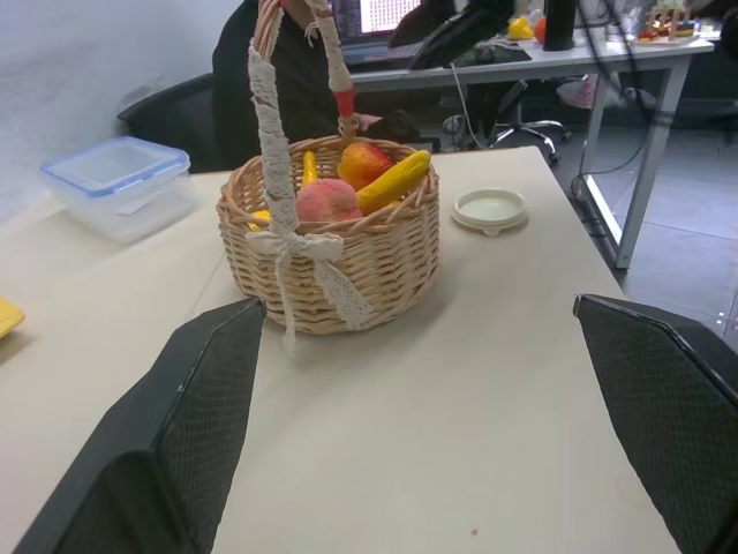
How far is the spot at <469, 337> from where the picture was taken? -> 38.5 centimetres
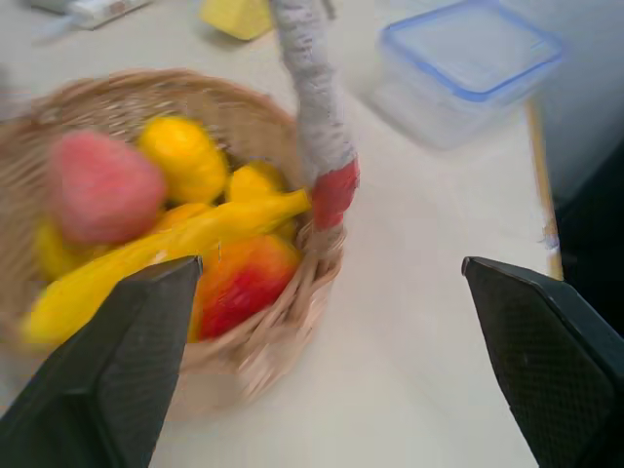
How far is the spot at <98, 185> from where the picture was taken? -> 20.6 centimetres
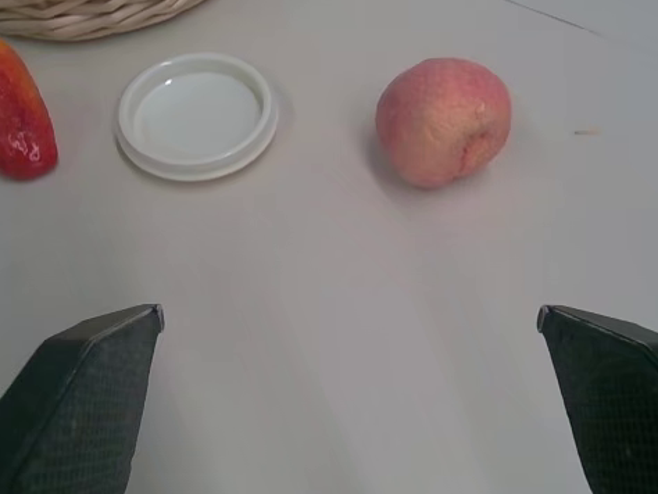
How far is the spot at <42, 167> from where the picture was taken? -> 27.0 centimetres
